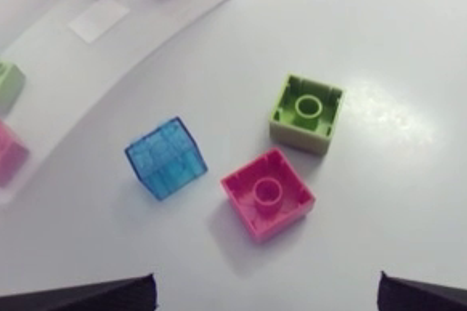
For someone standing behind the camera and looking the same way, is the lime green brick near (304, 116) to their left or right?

right

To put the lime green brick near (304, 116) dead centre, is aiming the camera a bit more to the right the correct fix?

yes

